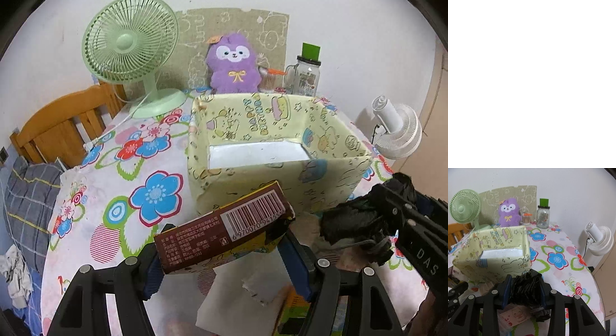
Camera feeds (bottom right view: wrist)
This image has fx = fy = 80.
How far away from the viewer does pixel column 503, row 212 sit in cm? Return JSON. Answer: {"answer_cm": 41.7}
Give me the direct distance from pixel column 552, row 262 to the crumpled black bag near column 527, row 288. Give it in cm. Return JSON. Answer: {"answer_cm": 18.7}
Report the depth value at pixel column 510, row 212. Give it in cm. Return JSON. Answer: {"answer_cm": 41.8}
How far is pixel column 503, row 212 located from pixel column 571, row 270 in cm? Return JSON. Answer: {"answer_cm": 45.8}
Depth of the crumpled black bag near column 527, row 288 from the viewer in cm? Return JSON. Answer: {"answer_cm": 9.5}
